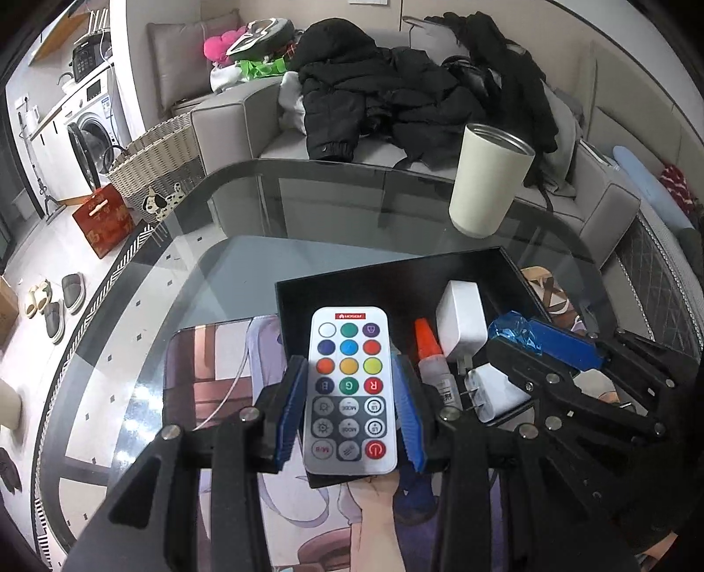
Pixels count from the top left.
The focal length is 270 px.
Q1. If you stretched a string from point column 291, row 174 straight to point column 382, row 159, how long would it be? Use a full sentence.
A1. distance from point column 291, row 174 to point column 382, row 159 is roughly 298 mm

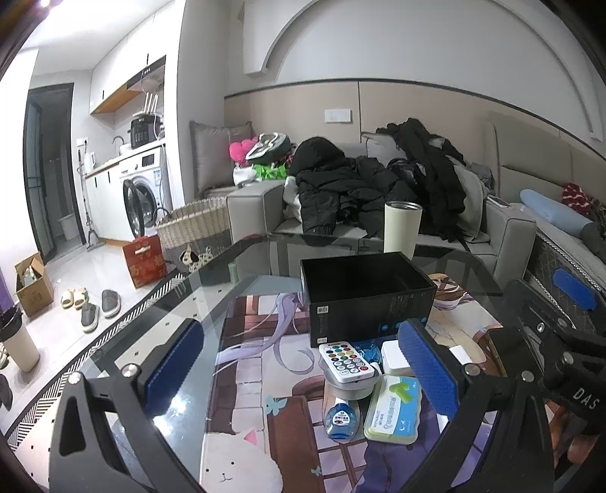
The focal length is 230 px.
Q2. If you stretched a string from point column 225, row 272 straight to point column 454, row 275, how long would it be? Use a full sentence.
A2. distance from point column 225, row 272 to point column 454, row 275 is roughly 522 mm

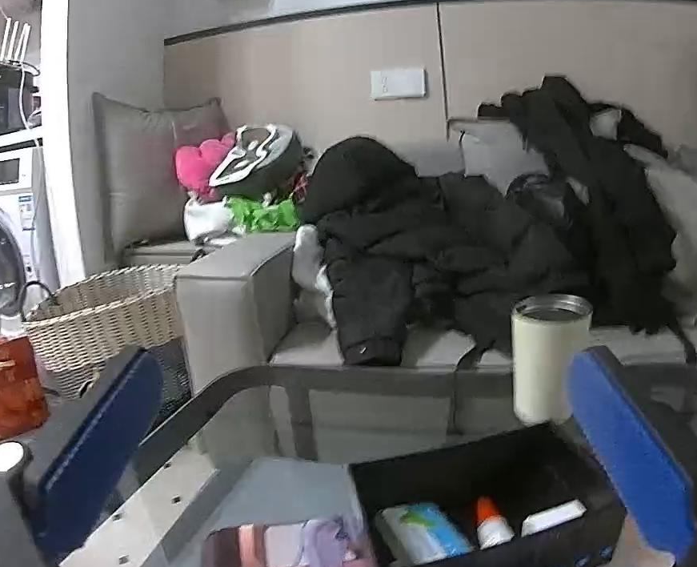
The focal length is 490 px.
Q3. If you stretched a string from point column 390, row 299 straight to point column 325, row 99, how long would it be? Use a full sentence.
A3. distance from point column 390, row 299 to point column 325, row 99 is roughly 878 mm

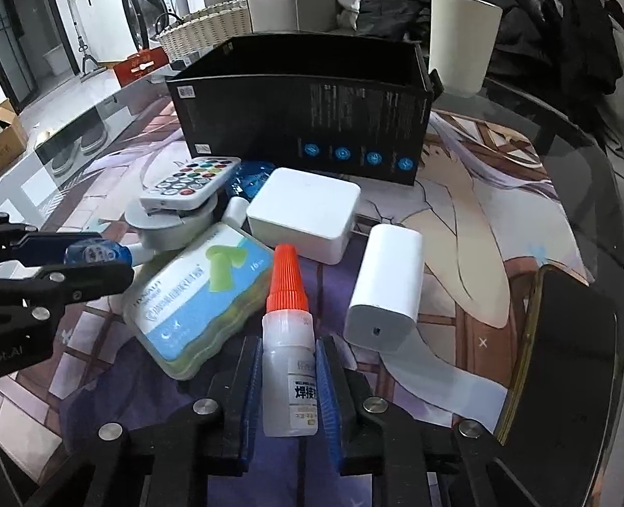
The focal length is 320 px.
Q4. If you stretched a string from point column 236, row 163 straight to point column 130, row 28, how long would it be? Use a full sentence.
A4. distance from point column 236, row 163 to point column 130, row 28 is roughly 1912 mm

